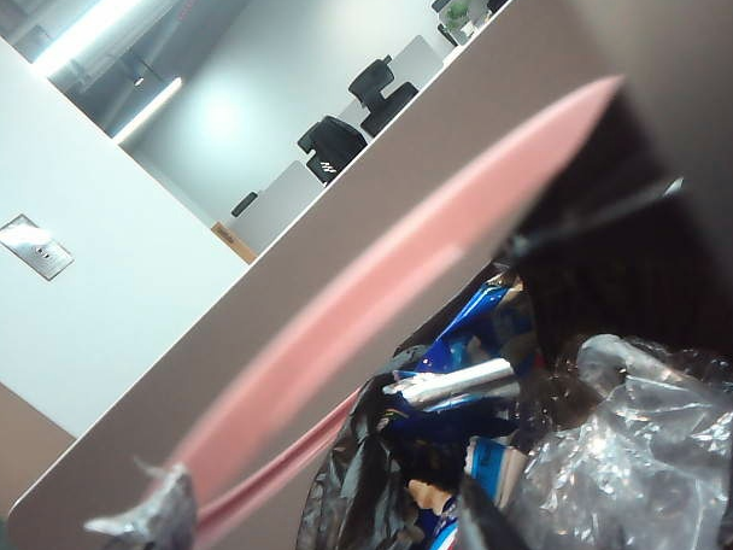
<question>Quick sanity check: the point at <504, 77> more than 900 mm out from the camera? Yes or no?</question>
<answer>No</answer>
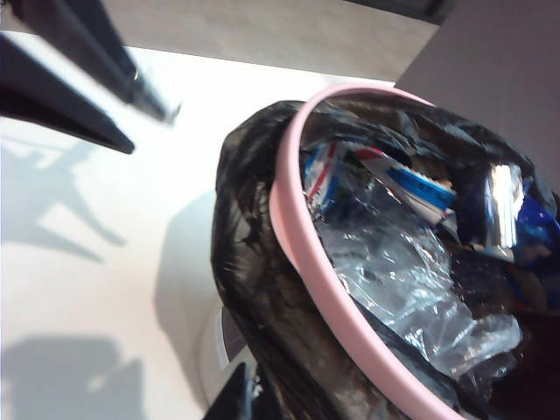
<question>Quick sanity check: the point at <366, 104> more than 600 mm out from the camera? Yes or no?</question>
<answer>No</answer>
